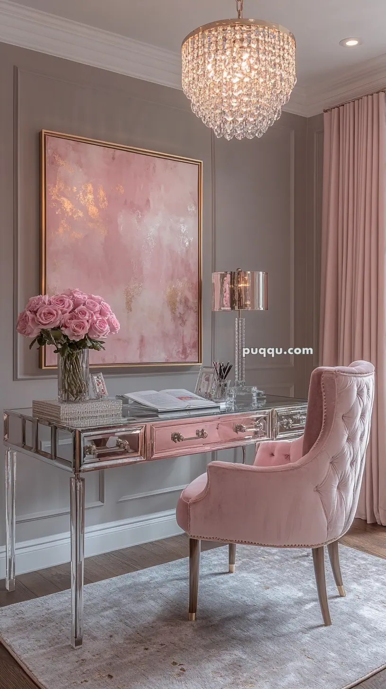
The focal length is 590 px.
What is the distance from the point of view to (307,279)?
13.8ft

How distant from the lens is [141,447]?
2.47m

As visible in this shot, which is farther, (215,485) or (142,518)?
(142,518)

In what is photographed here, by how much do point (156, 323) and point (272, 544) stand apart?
1523 millimetres

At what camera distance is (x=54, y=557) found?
10.0ft

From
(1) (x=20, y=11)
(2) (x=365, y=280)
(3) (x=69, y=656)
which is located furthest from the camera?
(2) (x=365, y=280)

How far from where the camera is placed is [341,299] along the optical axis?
12.6 ft

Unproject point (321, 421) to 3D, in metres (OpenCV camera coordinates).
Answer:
(0.50, 0.30, 2.28)

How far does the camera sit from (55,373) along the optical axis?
10.1ft

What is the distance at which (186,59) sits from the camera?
7.65ft

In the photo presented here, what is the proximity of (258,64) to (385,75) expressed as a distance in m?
1.75

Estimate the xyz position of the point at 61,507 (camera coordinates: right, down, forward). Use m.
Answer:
(-0.69, 0.86, 3.11)

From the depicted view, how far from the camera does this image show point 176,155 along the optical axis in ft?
11.5

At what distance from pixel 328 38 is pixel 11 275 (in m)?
2.16

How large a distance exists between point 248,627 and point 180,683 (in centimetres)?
46

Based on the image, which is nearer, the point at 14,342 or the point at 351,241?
the point at 14,342

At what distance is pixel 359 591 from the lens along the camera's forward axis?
269cm

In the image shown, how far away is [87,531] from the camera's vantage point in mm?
3178

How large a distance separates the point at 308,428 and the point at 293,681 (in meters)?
0.88

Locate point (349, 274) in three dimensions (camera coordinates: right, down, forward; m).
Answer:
(1.00, -0.45, 3.77)

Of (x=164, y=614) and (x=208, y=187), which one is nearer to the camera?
(x=164, y=614)

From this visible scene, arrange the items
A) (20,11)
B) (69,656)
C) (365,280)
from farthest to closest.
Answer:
(365,280), (20,11), (69,656)

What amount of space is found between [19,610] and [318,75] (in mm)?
3476
